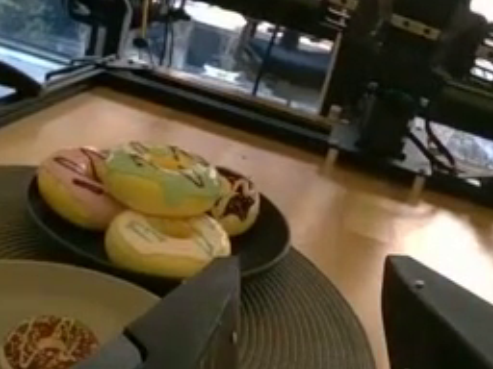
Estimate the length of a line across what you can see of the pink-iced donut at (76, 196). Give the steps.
Actual span ≈ 3.9 cm
Opposite edges: (46, 203), (100, 182)
Span in the image = √((100 - 46)² + (203 - 182)²) = 58 px
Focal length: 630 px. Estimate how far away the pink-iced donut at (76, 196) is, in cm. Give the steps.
Distance = focal length × actual span / span in the image = 630 × 3.9 / 58 = 42.4 cm
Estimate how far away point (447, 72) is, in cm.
56.2
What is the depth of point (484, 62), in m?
0.576
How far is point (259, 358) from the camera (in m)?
0.377
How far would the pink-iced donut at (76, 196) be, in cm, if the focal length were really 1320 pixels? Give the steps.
Distance = focal length × actual span / span in the image = 1320 × 3.9 / 58 = 88.8 cm
